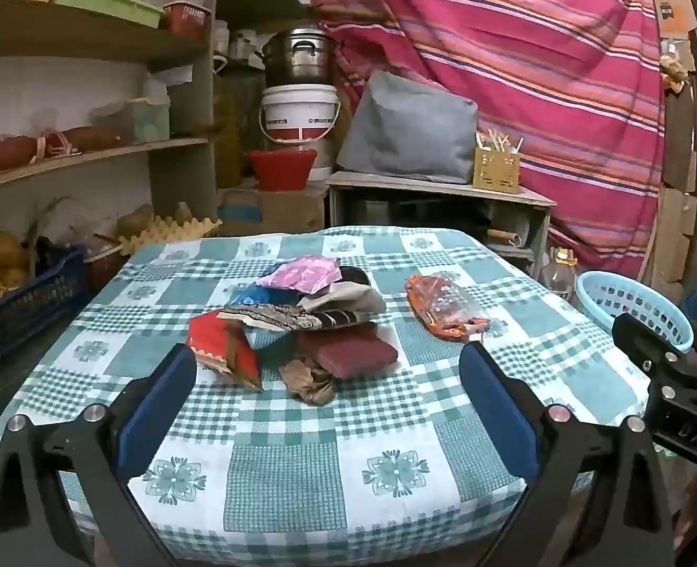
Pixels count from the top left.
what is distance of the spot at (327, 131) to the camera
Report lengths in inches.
42.4 in
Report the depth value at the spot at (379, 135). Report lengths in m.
1.023 m
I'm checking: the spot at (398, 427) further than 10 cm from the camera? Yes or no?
yes
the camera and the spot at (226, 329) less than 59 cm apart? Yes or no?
yes
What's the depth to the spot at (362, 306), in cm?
28.9 cm
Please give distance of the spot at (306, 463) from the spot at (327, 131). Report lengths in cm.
110.9 cm
